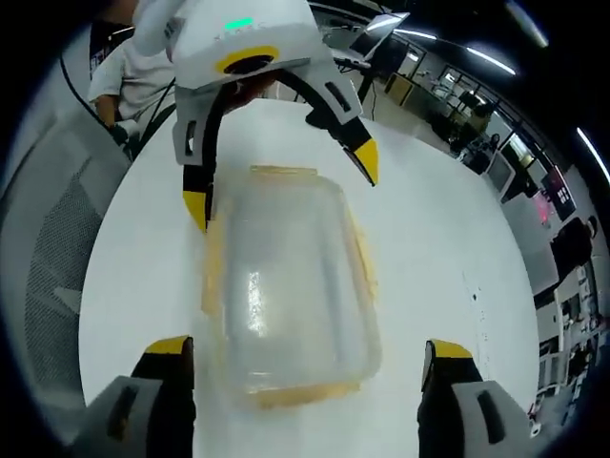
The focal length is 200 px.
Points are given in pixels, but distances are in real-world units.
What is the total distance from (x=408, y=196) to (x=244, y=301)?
32.7 centimetres

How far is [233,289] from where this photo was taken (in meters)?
0.183

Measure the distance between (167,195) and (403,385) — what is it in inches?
14.82

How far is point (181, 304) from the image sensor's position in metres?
0.161

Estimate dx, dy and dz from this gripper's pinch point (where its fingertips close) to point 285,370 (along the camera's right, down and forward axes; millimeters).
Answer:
(-31, 62, 30)

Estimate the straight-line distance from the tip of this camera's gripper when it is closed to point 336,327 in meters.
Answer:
0.073

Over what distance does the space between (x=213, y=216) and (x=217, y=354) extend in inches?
5.92

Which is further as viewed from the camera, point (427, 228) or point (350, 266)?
point (427, 228)

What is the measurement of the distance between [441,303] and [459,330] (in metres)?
0.063

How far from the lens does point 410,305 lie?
8.81 inches

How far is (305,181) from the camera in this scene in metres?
0.277

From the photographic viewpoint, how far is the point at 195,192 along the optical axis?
0.146 meters

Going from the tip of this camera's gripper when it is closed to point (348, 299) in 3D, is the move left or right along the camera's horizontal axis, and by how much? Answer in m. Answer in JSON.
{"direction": "right", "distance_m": 0.034}

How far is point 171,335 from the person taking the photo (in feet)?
0.473

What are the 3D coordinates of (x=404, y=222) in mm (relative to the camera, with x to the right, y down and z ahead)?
(157, -32, 294)

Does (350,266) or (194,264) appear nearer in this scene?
(194,264)

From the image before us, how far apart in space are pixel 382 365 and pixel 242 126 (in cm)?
43.0

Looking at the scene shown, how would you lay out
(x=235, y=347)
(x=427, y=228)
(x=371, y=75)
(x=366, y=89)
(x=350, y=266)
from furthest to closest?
(x=366, y=89), (x=371, y=75), (x=427, y=228), (x=350, y=266), (x=235, y=347)

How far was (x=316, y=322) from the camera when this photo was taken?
0.618 feet

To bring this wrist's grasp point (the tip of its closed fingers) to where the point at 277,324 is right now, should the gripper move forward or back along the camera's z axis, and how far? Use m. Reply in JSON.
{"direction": "forward", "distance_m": 0.050}

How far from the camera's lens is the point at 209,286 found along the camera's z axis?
0.581ft

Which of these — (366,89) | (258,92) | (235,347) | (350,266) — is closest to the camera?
(258,92)

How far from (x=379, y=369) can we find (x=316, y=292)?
0.114 meters

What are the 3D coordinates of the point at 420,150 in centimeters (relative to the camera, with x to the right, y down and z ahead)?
(34.4, -27.9, 48.7)

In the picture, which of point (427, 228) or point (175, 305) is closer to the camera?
point (175, 305)

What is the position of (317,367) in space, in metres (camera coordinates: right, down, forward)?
(0.011, 0.119, 0.166)

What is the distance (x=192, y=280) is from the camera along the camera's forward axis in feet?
0.578
